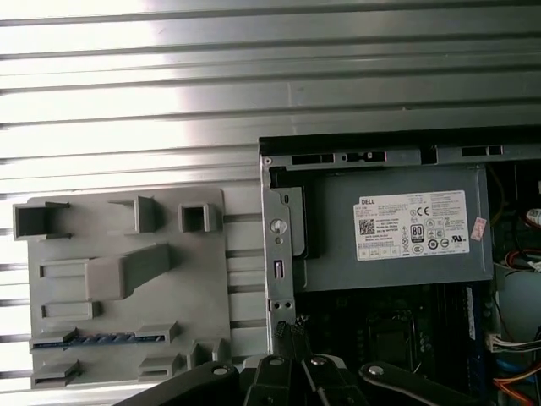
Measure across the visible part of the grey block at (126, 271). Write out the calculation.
Actual size ≈ 3.0 cm
Edges: (123, 254), (131, 293)
Size in the image = sqrt((131 - 123)^2 + (293 - 254)^2) = 40 px
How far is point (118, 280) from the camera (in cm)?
23.1
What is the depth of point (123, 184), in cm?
37.5
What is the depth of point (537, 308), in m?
0.381
